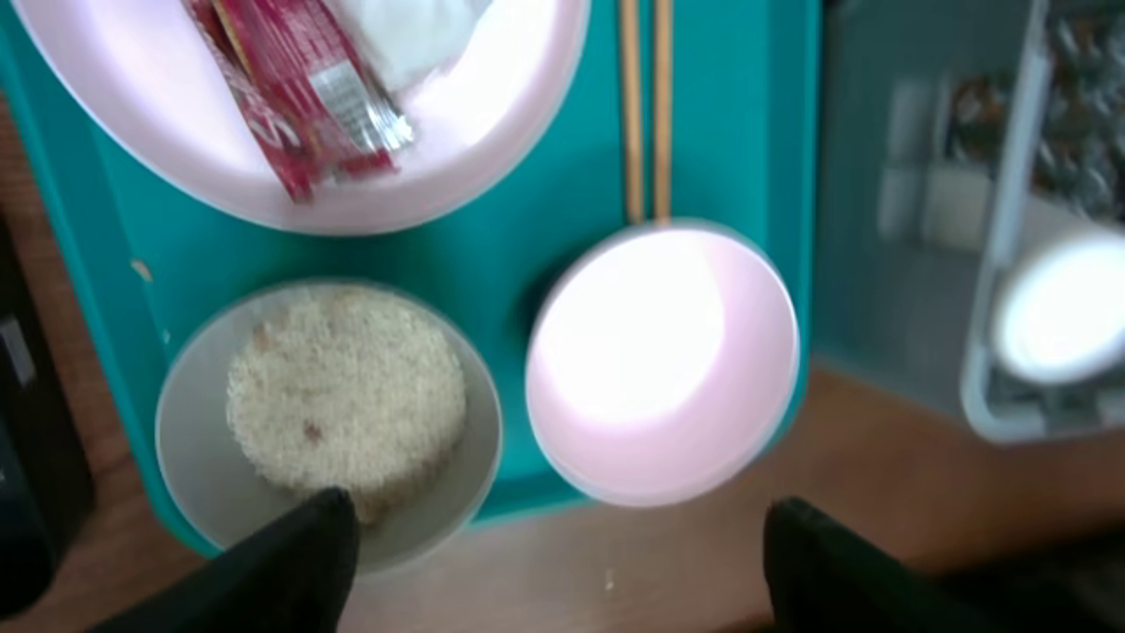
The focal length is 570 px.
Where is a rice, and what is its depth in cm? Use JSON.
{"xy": [345, 378], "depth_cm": 23.8}
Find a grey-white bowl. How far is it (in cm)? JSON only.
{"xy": [229, 502], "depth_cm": 22.0}
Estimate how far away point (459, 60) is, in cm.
22.4
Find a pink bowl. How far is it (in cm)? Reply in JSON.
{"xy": [665, 357], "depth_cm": 27.6}
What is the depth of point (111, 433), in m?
0.239
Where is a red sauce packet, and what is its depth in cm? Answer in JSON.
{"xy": [326, 122], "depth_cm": 20.6}
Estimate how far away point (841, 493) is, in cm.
34.1
